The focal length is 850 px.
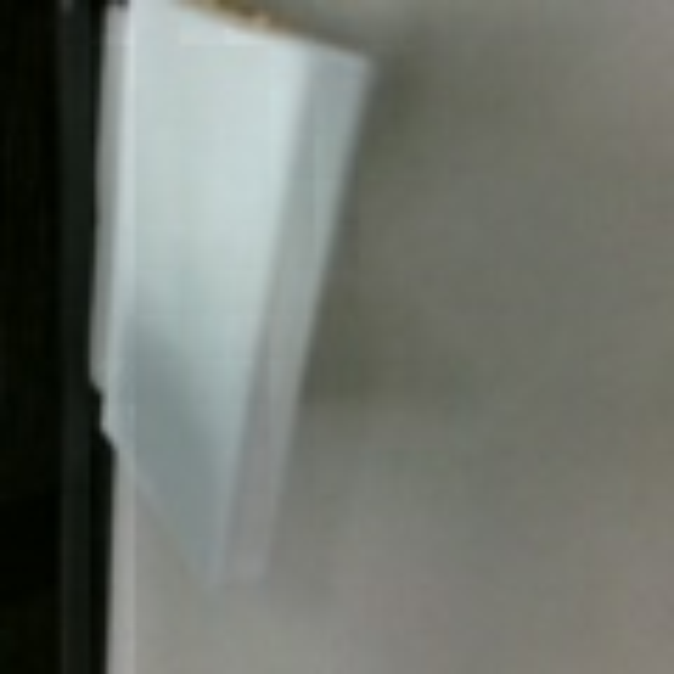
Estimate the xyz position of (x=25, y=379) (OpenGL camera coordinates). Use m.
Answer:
(-0.059, -0.003, -0.150)

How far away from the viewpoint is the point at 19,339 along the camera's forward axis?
145 mm

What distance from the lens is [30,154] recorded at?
12.8cm

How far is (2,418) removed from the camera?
15.3cm

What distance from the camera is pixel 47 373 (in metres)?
0.153

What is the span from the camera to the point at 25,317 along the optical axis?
14.3cm

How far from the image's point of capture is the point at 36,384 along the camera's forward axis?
153 mm

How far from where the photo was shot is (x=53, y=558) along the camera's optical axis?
0.596ft

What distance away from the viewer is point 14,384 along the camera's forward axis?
0.492ft

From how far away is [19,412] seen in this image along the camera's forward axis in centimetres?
15.4
